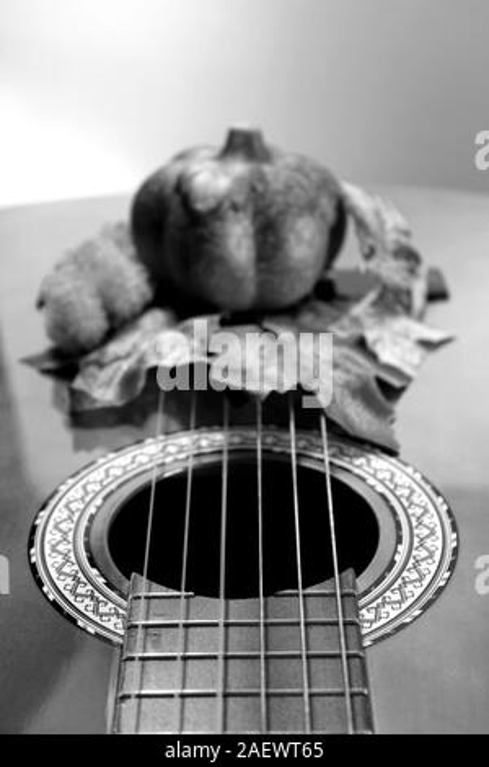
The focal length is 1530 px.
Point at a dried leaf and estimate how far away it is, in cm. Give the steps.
Position in the image: (388, 247)
Opposite edges: (352, 185), (422, 312)
Apparent size = √((422 - 352)² + (312 - 185)²) = 145 px
Physical size ≈ 5.5 cm
Distance from the camera = focal length · physical size / apparent size = 1530 · 5.5 / 145 = 58.0 cm
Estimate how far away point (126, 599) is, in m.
0.419
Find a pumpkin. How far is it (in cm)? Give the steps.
Position in the image: (238, 224)
Opposite edges: (131, 224), (344, 222)
Apparent size = √((344 - 131)² + (224 - 222)²) = 213 px
Physical size ≈ 7.6 cm
Distance from the camera = focal length · physical size / apparent size = 1530 · 7.6 / 213 = 54.6 cm
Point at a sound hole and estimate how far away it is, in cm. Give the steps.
Position in the image: (242, 529)
Opposite edges: (108, 536), (375, 526)
Apparent size = √((375 - 108)² + (536 - 526)²) = 267 px
Physical size ≈ 8.8 cm
Distance from the camera = focal length · physical size / apparent size = 1530 · 8.8 / 267 = 50.4 cm
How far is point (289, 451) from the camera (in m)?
0.488
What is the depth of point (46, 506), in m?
0.461
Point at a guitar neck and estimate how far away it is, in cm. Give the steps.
Position in the image: (243, 663)
Opposite edges: (119, 666), (364, 663)
Apparent size = √((364 - 119)² + (666 - 663)²) = 245 px
Physical size ≈ 6.3 cm
Distance from the camera = focal length · physical size / apparent size = 1530 · 6.3 / 245 = 39.3 cm
